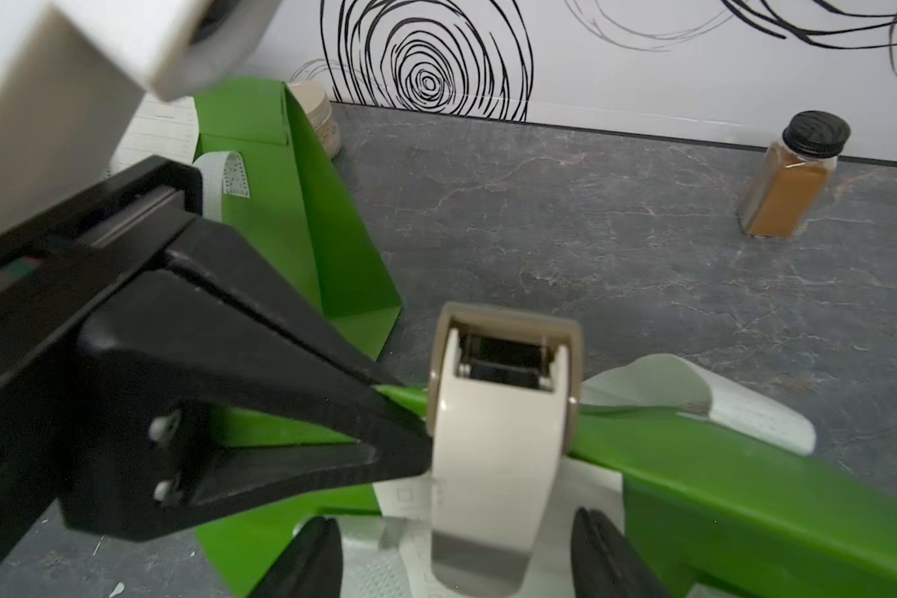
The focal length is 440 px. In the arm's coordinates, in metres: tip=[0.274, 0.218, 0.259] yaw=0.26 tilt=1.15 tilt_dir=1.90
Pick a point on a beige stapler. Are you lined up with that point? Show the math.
Beige stapler: pixel (495, 469)
Going straight down, the gripper lands at: (458, 533)
Offset right in the image ≈ 0.009 m
Offset up in the image ≈ 0.008 m
Image right, in the arm's axes = (cos(yaw), sin(yaw)) = (cos(0.26), sin(0.26)) = (0.966, 0.257)
Image up, in the arm's axes = (-sin(yaw), cos(yaw)) = (-0.257, 0.966)
Move = offset right * image right + offset up * image up = 0.009 * (0.966, 0.257) + 0.008 * (-0.257, 0.966) = (0.007, 0.010) m
Goal = tip + move = (0.274, 0.218) + (0.007, 0.010) = (0.281, 0.228) m
Length of the move = sqrt(0.007^2 + 0.010^2) = 0.012 m
Lined up (within 0.02 m)? 0.012 < 0.02, so yes
